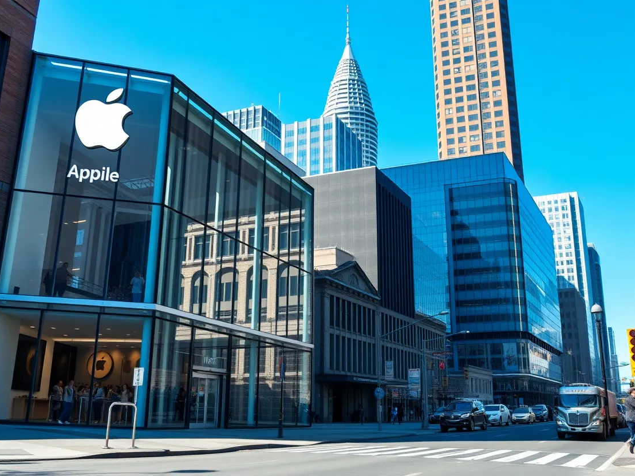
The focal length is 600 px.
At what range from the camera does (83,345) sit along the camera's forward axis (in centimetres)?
2647

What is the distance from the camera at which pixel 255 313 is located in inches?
1285

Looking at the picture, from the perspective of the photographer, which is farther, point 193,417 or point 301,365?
point 301,365

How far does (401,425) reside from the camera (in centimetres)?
4786

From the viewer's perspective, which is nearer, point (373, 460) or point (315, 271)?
point (373, 460)

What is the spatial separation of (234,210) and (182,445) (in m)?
15.2

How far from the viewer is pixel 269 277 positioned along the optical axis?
34.4 meters

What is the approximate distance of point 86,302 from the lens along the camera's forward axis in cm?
2408

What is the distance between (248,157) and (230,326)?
9.70 m

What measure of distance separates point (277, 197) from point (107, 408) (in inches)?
639

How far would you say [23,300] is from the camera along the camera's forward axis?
2373 centimetres

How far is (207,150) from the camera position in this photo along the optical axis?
29.8 meters

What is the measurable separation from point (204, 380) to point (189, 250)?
633 centimetres

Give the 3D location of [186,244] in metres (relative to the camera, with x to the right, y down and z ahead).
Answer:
(-5.96, 0.27, 27.44)

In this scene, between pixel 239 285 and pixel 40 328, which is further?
pixel 239 285

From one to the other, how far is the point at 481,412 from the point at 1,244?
1171 inches

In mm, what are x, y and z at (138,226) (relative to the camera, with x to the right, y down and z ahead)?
(-7592, -497, 25556)

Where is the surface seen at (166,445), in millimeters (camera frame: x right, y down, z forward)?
(-4466, 6149, 17828)

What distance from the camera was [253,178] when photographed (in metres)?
34.2

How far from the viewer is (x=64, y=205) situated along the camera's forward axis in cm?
2507

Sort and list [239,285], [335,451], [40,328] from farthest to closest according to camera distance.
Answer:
1. [239,285]
2. [40,328]
3. [335,451]

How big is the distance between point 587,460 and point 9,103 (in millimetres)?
25061

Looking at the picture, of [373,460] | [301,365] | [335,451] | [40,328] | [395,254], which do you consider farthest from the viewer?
[395,254]
